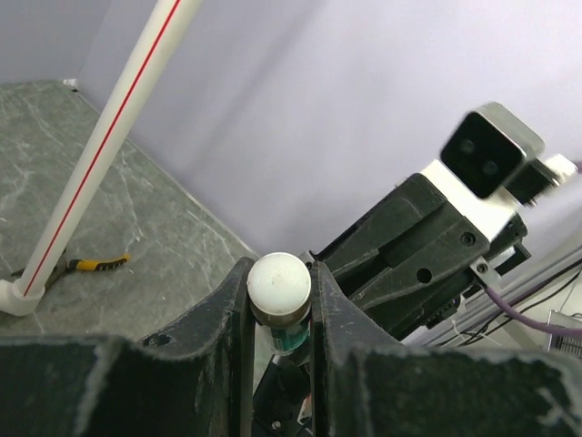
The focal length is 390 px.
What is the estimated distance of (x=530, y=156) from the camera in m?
0.204

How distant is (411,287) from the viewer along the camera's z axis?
0.198 m

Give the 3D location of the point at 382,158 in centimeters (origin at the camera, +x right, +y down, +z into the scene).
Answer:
(18.5, -12.0, 78.9)

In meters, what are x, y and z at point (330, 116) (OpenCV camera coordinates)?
(0.080, -0.202, 0.784)

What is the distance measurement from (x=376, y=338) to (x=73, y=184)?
0.369m

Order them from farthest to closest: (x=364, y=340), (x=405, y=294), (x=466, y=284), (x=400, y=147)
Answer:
(x=400, y=147), (x=466, y=284), (x=405, y=294), (x=364, y=340)

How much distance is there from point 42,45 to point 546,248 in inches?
42.62

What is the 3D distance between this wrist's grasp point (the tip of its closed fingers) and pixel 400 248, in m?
0.086

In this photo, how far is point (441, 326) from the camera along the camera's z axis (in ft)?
2.871

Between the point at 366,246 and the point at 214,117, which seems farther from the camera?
the point at 214,117

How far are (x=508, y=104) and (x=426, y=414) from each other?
802mm

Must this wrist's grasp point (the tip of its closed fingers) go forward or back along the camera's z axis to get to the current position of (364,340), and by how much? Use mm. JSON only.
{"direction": "back", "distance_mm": 74}

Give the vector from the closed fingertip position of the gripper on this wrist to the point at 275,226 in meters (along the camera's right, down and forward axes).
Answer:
(-0.033, 0.000, 0.762)

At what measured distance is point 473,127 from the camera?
0.214 metres

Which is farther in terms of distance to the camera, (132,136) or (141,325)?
(132,136)

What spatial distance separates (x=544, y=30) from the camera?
64.6cm

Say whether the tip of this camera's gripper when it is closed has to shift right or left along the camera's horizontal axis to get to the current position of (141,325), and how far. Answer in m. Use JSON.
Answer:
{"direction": "left", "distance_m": 0.222}

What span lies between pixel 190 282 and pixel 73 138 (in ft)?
1.187

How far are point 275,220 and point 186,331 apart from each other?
32.47 inches

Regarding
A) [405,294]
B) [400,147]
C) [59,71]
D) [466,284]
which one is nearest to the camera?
[405,294]

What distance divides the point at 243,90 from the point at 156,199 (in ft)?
0.930

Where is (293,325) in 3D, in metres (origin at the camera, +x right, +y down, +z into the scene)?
(0.001, 0.023, 0.086)

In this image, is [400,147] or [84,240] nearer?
[84,240]

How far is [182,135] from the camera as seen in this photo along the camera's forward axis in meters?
0.888

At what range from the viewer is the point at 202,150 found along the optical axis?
34.97 inches

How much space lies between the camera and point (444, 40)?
2.246ft

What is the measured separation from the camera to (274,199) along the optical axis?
0.887 metres
